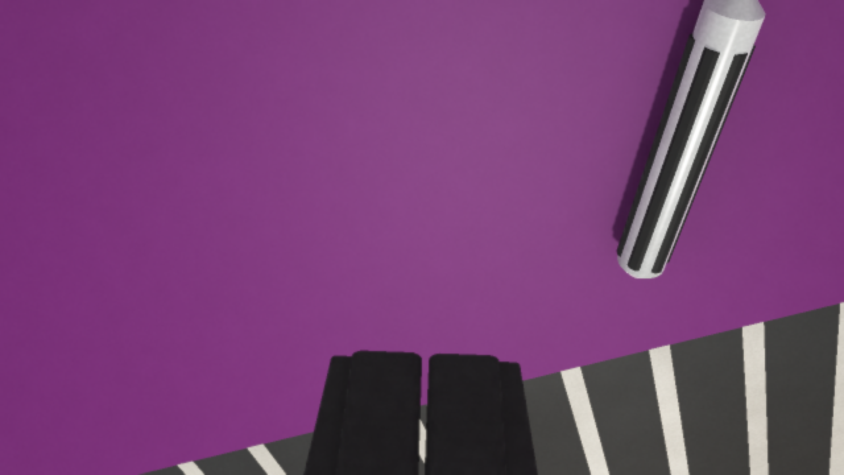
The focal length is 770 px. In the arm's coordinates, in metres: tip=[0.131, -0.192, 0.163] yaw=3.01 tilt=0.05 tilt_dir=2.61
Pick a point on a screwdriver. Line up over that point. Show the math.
Screwdriver: pixel (689, 132)
Going straight down, the gripper lands at: (416, 69)
Gap right in the image ~ 0.057 m
Gap up in the image ~ -0.008 m
Image right, in the arm's axes = (cos(yaw), sin(yaw)) = (cos(3.01), sin(3.01)) = (-0.991, 0.131)
Image up, in the arm's axes = (-sin(yaw), cos(yaw)) = (-0.131, -0.991)
Move = gap right * image right + gap up * image up = 0.057 * (-0.991, 0.131) + (-0.008) * (-0.131, -0.991) = (-0.055, 0.015) m
Goal = tip + move = (0.131, -0.192) + (-0.055, 0.015) = (0.076, -0.177) m
Length of the move = sqrt((-0.055)**2 + 0.015**2) = 0.057 m
Lined up before the move (within 0.02 m)? 0.057 >= 0.02, so no
